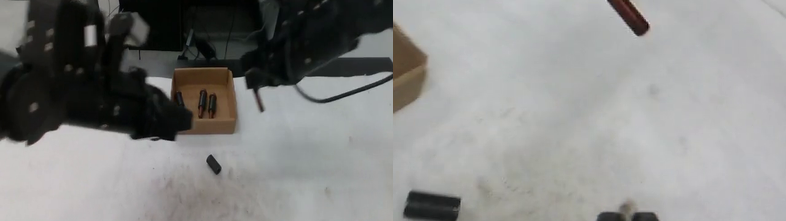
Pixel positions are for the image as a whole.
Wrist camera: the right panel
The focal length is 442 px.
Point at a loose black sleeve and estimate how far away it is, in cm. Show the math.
Pixel: (433, 208)
Opposite edges: (430, 220), (433, 194)
Apparent size = sqrt((433 - 430)^2 + (220 - 194)^2) = 26 px
Actual size ≈ 1.8 cm
Distance from the camera = focal length * actual size / apparent size = 442 * 1.8 / 26 = 30.6 cm
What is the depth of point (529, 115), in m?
0.390
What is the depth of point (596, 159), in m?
0.395
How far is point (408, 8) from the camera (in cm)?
39.7
